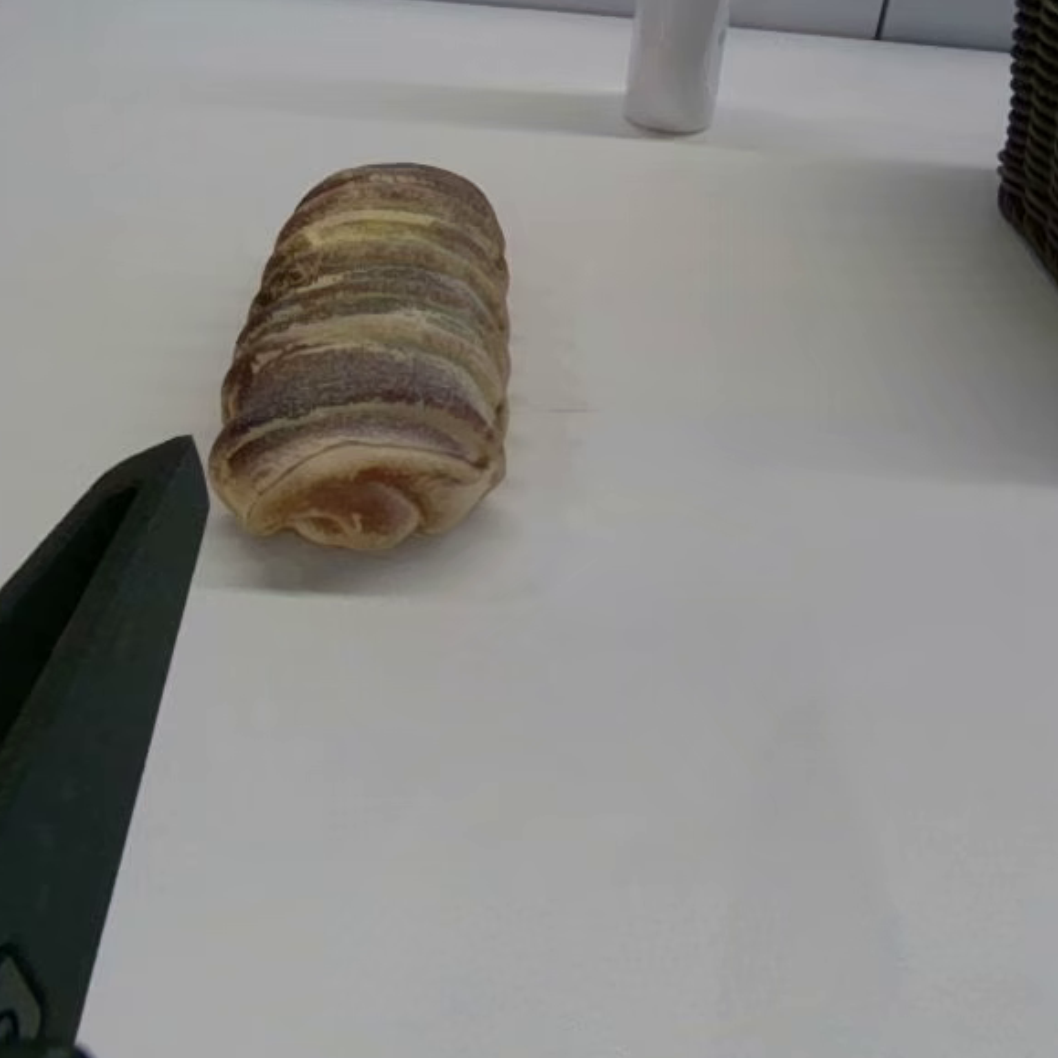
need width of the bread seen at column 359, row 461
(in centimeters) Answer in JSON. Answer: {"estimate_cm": 6.7}
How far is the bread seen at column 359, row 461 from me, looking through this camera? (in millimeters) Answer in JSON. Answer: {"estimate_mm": 259}
